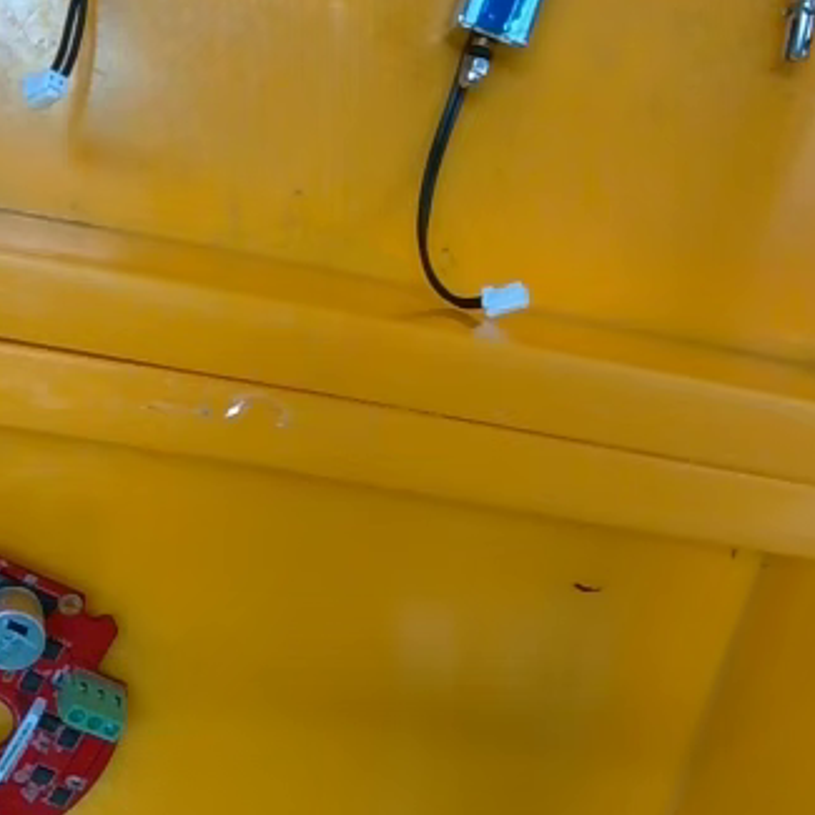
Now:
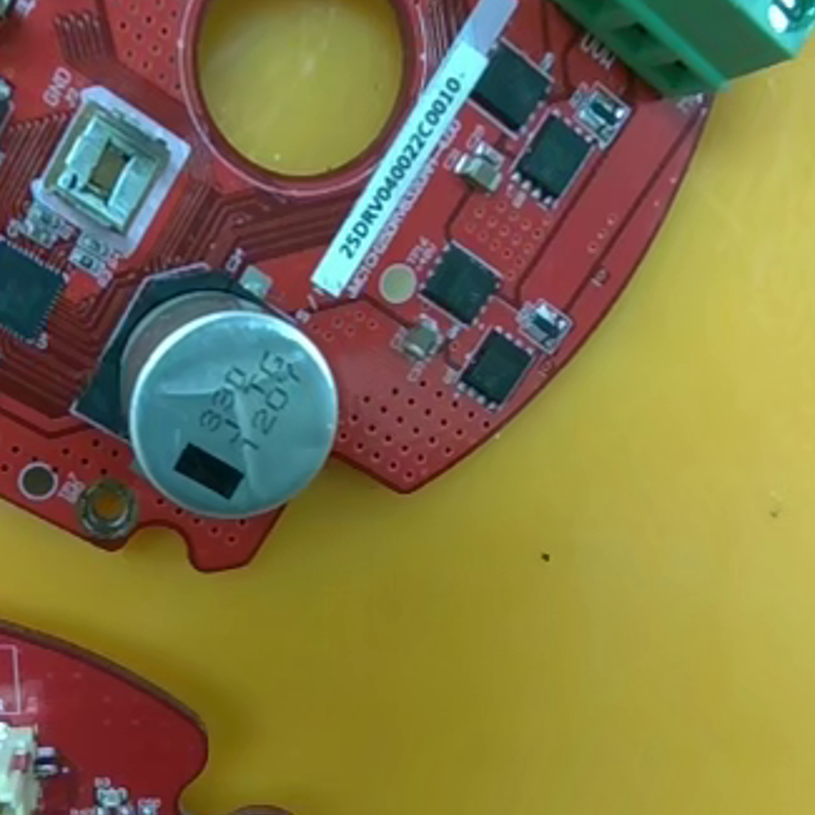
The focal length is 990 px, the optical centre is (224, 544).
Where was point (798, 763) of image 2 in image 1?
out of view
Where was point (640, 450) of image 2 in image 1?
[121, 814]
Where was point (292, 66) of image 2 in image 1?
out of view
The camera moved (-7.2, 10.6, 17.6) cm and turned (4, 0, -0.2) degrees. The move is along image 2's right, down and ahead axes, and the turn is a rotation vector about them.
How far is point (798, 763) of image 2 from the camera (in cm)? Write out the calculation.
Same point in image 1: out of view, so can't triangulate
Depth ~ 11.1 cm
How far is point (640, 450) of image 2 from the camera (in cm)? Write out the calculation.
Same point in image 1: (121, 814)
Lens distortion: small
With the camera's turn undone = (121, 814) rotated by (-4, 0, 0.2) degrees = (118, 889)
Parallax in x = 118 - 640 = -522 px
Pixels from centre = 118 - 224 = -106 px
Depth = (focal length * move right - pixels from centre * move ahead) / parallax = (990 * (-7.2) - (-106) * 17.6) / (-522) = (-7128 - (-1865.6)) / (-522) = -5262.4 / (-522) = 10.1 cm
